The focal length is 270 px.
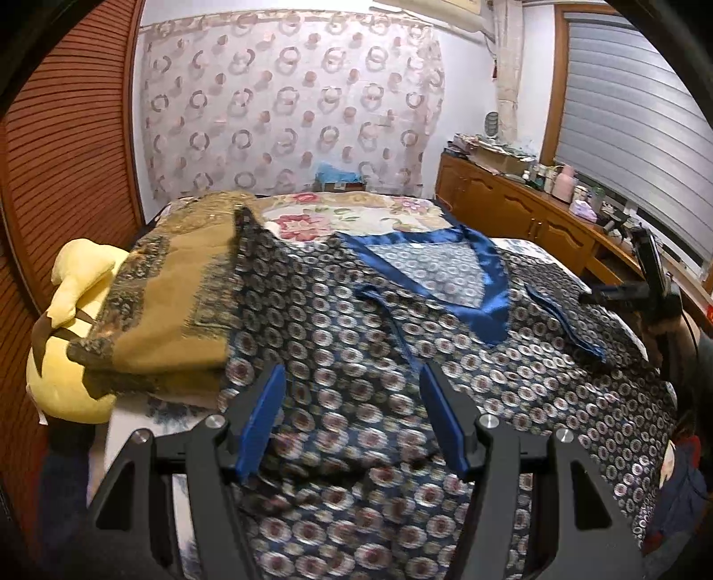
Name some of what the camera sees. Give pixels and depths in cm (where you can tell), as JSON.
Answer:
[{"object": "folded brown-gold blanket", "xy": [170, 294], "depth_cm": 18.4}, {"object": "wooden wardrobe", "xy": [58, 147]}, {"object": "dark navy patterned garment", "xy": [366, 339], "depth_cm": 23.0}, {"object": "shiny blue collar", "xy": [486, 289], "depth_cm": 32.4}, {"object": "yellow plush toy", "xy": [71, 321]}]

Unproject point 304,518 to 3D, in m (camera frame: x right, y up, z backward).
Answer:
(-0.028, -0.126, -0.116)

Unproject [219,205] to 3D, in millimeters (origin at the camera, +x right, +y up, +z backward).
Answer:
(-173, 117, -312)

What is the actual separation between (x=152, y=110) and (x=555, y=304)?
2.365 meters

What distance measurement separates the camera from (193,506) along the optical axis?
1.58 inches

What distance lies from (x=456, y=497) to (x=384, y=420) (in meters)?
0.074

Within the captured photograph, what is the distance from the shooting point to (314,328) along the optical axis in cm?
23.6

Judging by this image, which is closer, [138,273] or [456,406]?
[456,406]

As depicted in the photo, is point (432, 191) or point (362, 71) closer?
point (362, 71)

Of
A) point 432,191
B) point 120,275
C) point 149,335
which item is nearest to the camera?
point 149,335

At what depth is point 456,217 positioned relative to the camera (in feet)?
6.694

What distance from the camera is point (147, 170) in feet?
4.868

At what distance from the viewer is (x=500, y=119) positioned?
1.620m

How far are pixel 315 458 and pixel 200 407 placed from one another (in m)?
0.099

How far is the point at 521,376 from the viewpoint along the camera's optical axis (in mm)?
213

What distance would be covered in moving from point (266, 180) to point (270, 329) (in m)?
1.972

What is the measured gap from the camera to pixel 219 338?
0.160 metres

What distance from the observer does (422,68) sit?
5.023 ft
